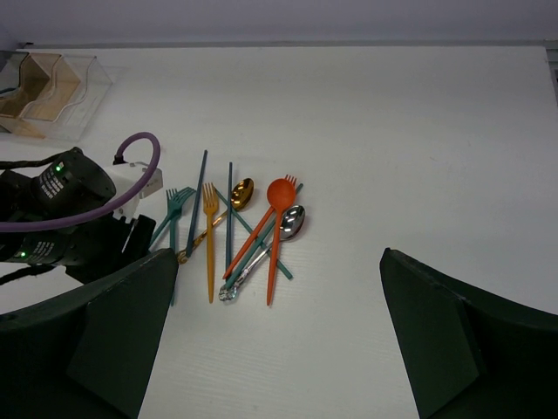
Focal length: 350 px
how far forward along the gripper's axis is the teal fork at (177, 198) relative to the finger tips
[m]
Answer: 0.277
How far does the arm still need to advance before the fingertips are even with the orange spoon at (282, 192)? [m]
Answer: 0.258
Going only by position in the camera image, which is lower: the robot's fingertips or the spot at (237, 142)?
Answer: the robot's fingertips
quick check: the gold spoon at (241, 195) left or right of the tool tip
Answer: left
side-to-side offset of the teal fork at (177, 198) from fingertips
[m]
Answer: 0.155 left
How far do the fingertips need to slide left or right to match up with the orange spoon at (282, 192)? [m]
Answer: 0.007 right
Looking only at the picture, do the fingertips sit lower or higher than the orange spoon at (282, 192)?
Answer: lower
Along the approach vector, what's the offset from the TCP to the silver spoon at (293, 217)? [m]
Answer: 0.213
